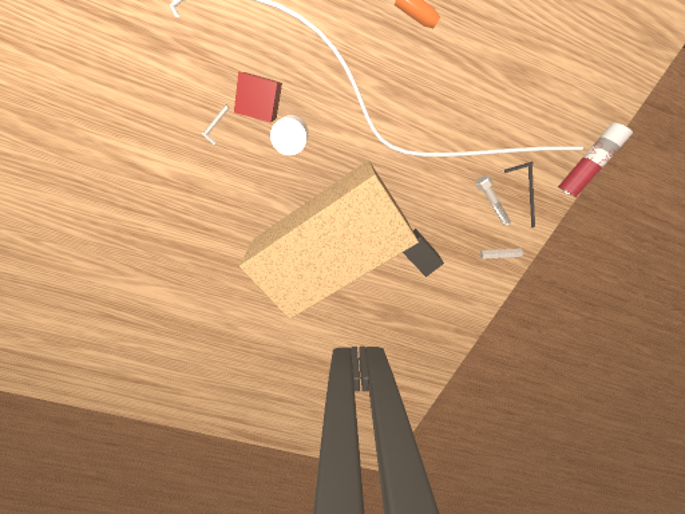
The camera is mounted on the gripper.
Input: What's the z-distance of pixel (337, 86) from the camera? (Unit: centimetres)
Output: roughly 28.6 cm
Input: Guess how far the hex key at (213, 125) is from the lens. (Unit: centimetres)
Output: roughly 29.4 cm
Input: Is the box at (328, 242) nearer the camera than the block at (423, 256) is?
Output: yes
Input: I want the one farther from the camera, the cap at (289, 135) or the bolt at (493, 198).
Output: the bolt
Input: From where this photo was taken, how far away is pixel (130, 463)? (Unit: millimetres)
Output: roughly 1658 mm
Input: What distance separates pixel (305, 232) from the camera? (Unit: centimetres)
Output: roughly 28.1 cm
